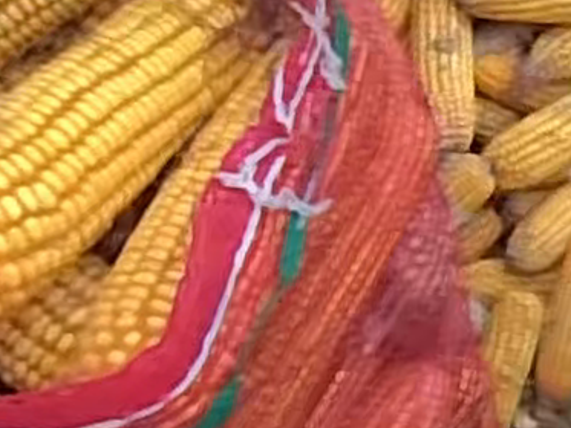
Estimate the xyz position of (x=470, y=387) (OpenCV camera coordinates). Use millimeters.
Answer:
(90, 85, 534)

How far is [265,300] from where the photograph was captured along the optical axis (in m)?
0.366

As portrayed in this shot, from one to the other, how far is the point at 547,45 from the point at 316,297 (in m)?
0.590

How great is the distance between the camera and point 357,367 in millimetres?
458

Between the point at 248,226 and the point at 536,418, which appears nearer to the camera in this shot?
the point at 248,226

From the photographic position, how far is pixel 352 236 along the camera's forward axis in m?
0.428

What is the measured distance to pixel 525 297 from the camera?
909 millimetres

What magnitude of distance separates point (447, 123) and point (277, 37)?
506 millimetres

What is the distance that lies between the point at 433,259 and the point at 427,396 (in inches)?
2.34

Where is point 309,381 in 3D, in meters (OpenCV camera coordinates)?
(0.010, 0.062, 0.418)

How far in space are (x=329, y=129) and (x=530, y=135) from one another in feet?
1.779

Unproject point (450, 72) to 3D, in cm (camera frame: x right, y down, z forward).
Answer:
(14.0, -12.0, 93.1)

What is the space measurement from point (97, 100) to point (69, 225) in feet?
0.144

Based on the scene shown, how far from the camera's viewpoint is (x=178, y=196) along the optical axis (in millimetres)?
380

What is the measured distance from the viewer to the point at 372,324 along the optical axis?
468mm

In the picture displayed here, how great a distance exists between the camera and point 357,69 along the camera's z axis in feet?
1.428

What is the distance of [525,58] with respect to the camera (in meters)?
0.949

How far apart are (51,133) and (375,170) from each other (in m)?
0.126

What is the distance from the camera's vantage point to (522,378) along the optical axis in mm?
873
